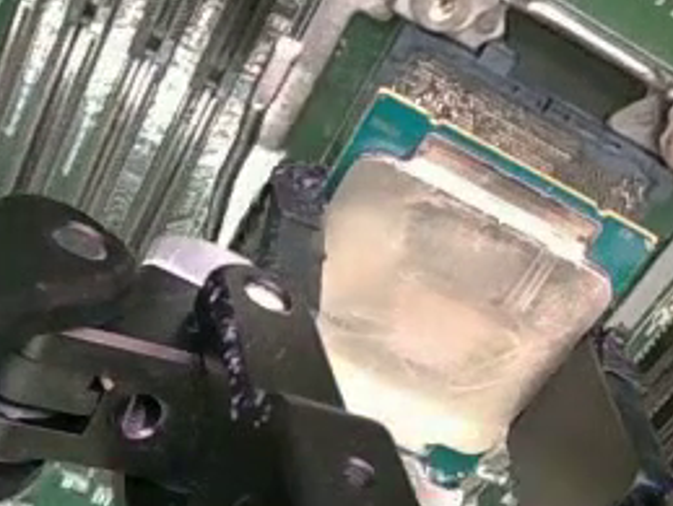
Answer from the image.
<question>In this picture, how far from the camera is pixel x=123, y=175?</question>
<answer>0.172 meters.</answer>
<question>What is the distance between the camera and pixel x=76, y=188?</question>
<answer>0.173 meters.</answer>
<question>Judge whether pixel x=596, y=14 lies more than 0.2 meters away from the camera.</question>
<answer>No.</answer>
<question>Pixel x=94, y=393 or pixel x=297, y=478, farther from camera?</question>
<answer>Pixel x=94, y=393.</answer>
